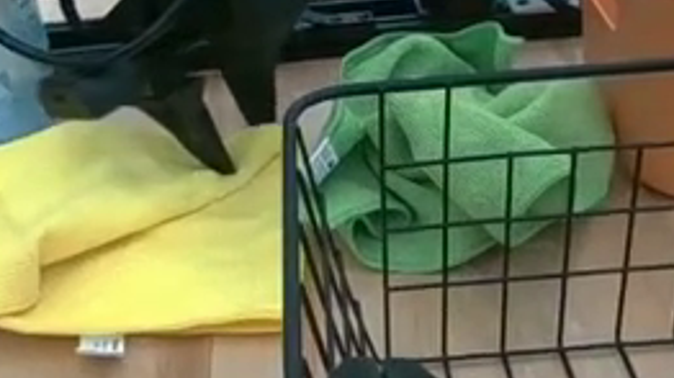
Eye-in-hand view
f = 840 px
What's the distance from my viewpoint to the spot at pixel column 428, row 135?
40.2 cm
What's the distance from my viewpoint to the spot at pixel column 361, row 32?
60.0 cm
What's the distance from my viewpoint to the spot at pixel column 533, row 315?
37.9 cm
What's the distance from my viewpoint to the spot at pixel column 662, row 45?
39.9 cm
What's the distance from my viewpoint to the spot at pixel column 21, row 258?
39.3 cm
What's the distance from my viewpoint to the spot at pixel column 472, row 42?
48.2 cm
